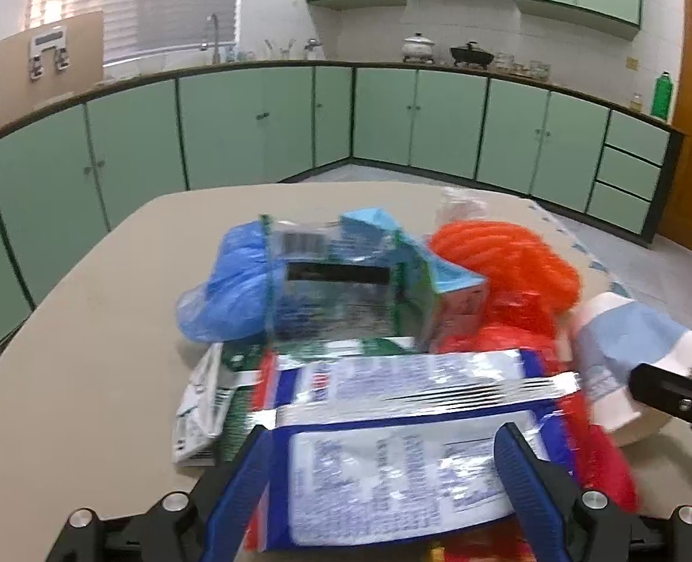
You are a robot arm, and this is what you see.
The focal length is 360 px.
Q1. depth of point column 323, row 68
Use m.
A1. 1.969m

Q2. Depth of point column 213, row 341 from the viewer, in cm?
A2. 18.3cm

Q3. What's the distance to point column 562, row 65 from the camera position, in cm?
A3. 180.1cm

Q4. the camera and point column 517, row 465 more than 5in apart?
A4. no

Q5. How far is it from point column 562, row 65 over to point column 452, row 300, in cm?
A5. 260.8cm

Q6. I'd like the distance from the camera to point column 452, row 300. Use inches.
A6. 7.1in

